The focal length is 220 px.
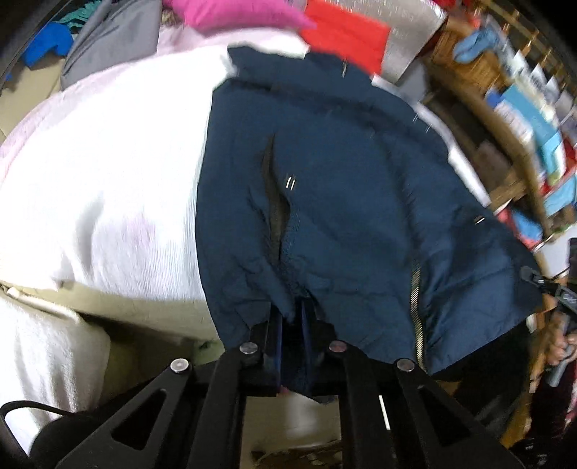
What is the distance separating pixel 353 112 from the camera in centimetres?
26.8

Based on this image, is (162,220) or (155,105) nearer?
(162,220)

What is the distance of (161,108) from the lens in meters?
0.202

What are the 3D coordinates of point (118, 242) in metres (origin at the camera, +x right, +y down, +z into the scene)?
(-0.145, -0.004, 0.150)

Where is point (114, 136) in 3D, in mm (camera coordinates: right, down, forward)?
(-191, -123, 166)

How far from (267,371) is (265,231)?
4.12 inches

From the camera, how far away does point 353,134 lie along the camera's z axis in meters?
0.238

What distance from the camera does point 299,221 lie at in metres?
0.173

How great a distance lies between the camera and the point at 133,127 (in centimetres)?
17.7

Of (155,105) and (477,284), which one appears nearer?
(477,284)

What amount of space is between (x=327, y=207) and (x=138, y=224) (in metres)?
0.161

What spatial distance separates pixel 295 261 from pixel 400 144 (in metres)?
0.239

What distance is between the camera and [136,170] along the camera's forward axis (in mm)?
162

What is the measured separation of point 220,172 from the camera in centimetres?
17.1

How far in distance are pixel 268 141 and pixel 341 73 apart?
9.11 inches

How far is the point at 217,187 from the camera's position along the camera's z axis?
0.546ft

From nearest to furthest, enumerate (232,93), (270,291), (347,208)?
(270,291) → (347,208) → (232,93)

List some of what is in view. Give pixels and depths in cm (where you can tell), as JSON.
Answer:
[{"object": "red cloth", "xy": [346, 34]}, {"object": "white towel", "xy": [108, 188], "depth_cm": 14.8}, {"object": "jacket", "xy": [353, 216], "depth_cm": 18.5}, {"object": "magenta cloth", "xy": [230, 14]}, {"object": "grey garment", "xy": [108, 39]}, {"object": "silver zipper", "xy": [414, 310]}]
